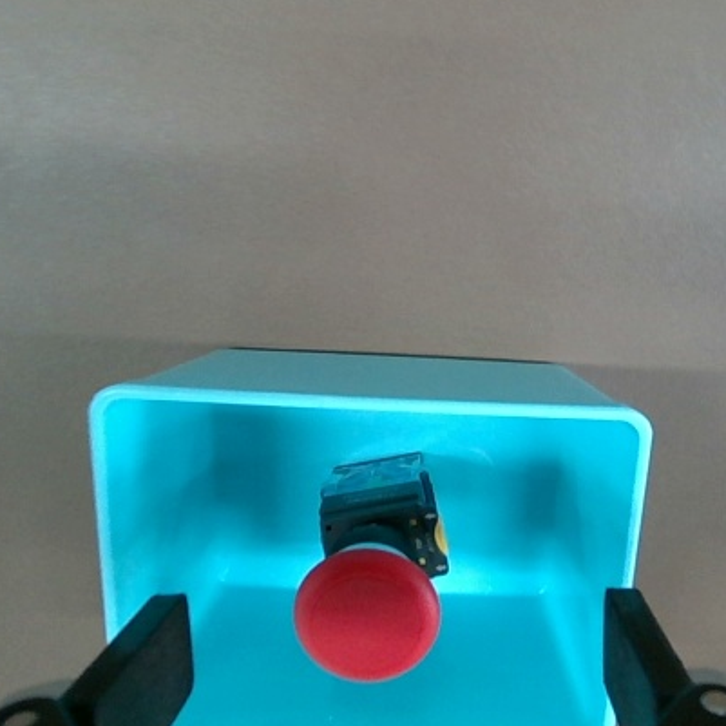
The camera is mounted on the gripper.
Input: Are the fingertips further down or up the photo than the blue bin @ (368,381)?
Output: The fingertips are further down in the photo.
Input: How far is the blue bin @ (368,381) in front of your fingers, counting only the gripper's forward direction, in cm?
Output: 4.0cm or so.
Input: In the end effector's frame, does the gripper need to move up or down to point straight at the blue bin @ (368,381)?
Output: The gripper should go up.
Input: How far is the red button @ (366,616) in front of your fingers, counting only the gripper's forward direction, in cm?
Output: 1.5cm or so.
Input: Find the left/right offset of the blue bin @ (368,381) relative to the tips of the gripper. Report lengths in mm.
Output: Probably 12mm left.
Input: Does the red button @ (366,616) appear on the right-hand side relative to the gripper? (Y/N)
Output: N
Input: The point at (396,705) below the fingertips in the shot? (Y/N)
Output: Y.
